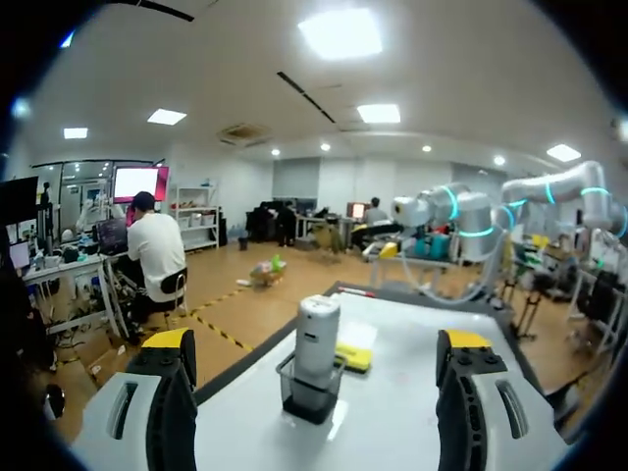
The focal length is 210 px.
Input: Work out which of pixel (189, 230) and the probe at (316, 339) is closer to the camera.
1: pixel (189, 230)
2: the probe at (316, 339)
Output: 2: the probe at (316, 339)
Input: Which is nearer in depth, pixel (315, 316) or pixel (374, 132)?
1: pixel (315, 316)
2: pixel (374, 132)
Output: 1: pixel (315, 316)
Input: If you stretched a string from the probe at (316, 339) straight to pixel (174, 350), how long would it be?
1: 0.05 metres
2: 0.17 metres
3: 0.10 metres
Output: 2: 0.17 metres
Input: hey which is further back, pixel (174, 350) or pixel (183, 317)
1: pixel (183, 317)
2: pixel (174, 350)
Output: 1: pixel (183, 317)
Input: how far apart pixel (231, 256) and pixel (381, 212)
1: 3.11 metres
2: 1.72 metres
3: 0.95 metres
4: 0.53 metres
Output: 1: 3.11 metres
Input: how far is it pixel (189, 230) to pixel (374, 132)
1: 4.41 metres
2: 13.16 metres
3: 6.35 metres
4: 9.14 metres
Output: 1: 4.41 metres
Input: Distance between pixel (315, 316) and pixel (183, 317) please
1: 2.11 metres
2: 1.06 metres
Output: 1: 2.11 metres
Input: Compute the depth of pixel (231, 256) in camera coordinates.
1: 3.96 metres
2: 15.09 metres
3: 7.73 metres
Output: 1: 3.96 metres
